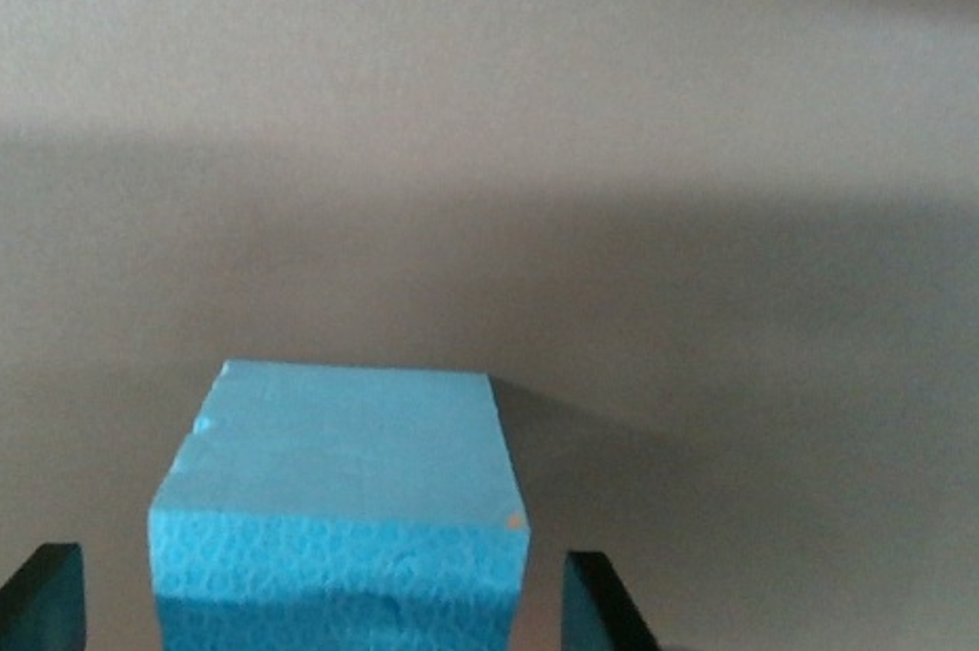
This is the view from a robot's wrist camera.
The gripper-frame move from the fingertips to the light blue block is 5 mm right, 29 mm up and 39 mm back.
